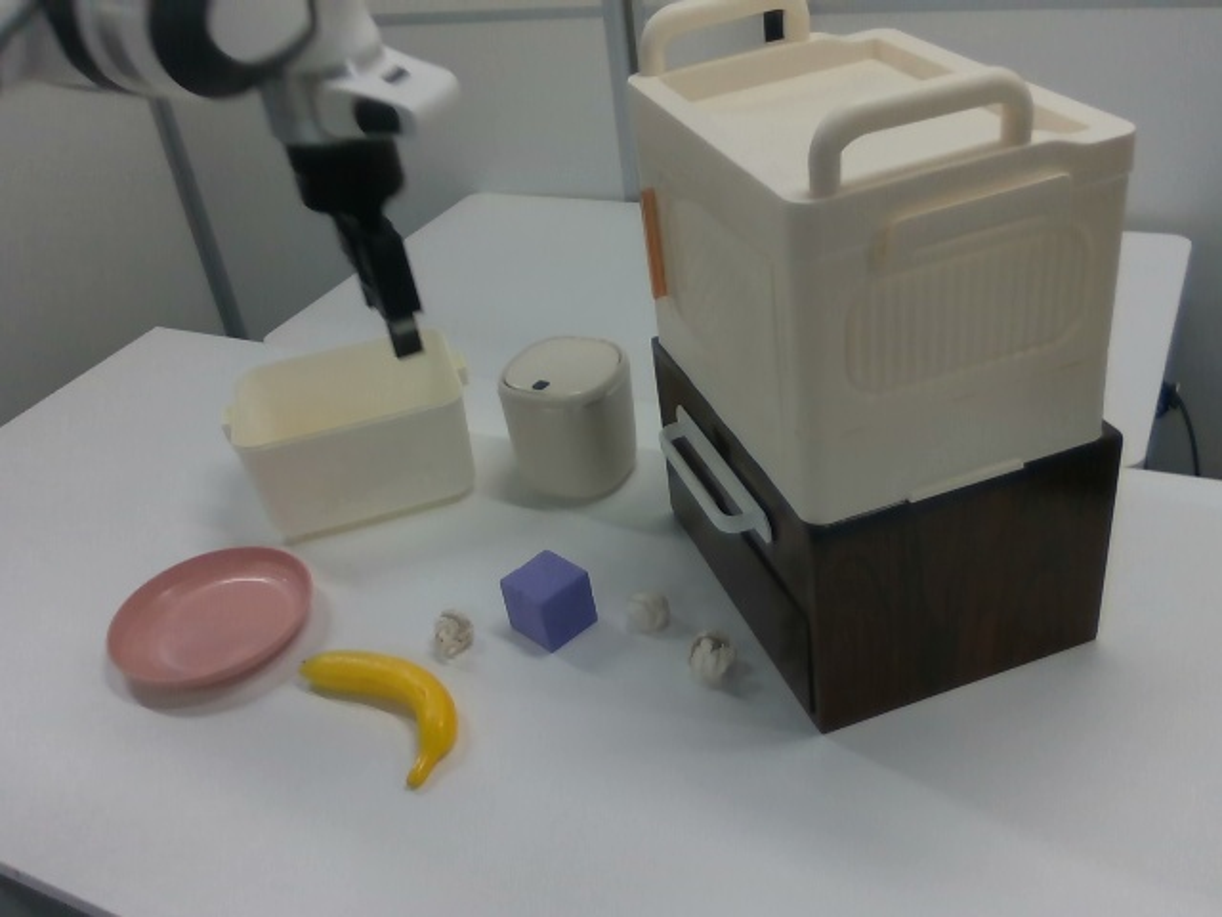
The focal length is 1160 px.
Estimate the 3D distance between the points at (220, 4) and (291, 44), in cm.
5.7
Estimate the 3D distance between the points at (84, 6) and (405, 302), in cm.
26.5
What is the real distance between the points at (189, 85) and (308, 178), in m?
0.134
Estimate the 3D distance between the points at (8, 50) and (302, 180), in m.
0.189
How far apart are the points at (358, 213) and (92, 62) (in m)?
0.188
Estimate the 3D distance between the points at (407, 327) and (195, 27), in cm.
26.0
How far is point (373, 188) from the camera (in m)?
0.795
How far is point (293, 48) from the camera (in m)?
0.701
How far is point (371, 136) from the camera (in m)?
0.788
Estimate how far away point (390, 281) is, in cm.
79.8
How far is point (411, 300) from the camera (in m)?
0.810
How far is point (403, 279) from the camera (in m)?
0.801
